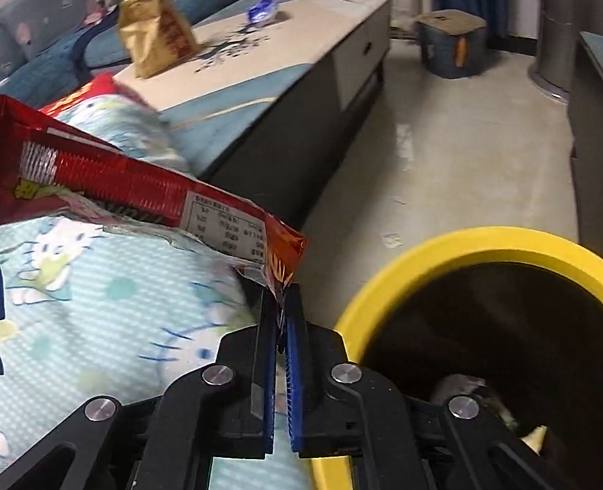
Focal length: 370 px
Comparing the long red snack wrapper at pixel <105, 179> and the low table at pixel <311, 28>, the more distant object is the low table.
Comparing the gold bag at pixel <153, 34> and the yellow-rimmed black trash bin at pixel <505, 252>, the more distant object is the gold bag.
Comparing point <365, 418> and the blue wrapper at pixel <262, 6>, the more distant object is the blue wrapper at pixel <262, 6>.
